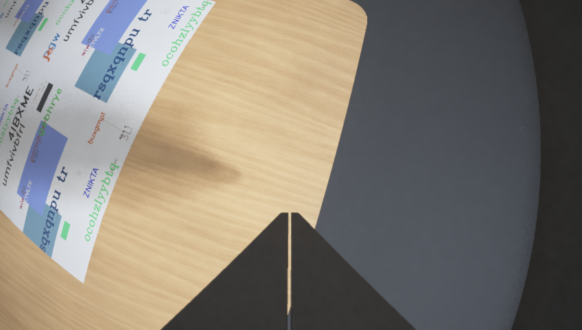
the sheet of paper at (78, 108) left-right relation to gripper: left
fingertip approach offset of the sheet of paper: 5 centimeters
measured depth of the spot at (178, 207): 15 centimeters
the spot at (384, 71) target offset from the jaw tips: 6 centimeters to the right, 6 centimeters up, 8 centimeters forward
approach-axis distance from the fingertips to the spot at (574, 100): 8 centimeters
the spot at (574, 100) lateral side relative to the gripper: right
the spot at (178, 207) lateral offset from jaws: 6 centimeters to the left
